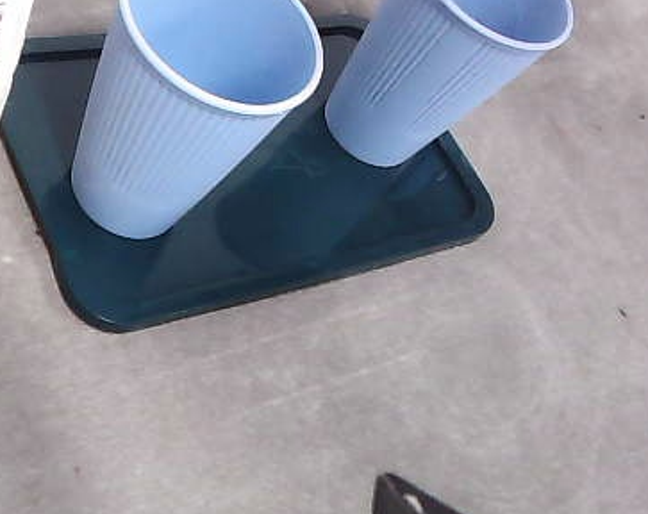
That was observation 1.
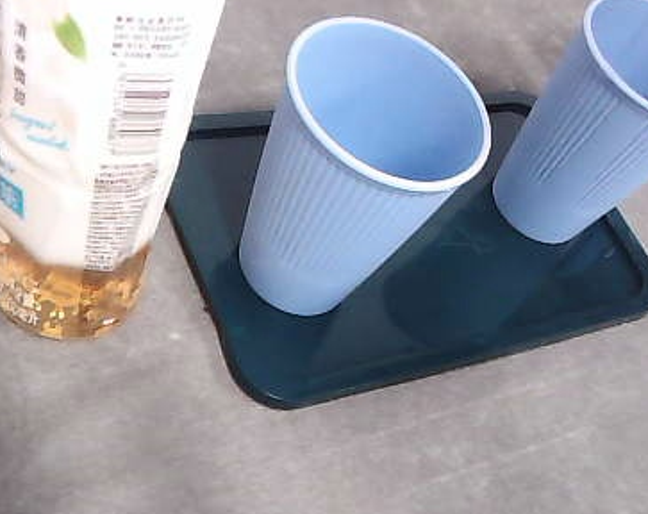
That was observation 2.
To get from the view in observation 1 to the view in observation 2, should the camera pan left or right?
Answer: left
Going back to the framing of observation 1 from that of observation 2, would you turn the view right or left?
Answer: right
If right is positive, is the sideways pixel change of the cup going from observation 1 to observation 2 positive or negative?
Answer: positive
